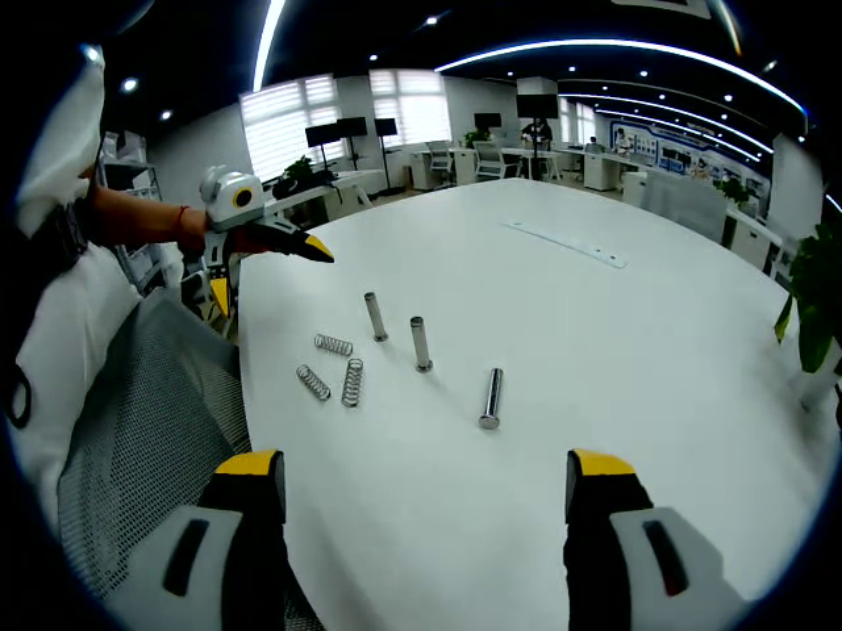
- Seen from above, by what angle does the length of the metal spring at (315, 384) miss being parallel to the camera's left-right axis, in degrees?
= 40
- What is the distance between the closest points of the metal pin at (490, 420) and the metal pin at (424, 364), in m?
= 0.057
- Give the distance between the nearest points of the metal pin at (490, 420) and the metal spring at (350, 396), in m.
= 0.113
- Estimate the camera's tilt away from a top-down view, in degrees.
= 54
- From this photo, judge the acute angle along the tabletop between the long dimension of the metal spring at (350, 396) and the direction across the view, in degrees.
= 90
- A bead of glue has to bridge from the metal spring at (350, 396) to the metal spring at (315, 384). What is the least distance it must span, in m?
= 0.013
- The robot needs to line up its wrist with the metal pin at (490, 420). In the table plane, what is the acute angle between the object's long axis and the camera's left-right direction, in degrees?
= 76
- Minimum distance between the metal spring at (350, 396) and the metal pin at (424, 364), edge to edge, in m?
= 0.056
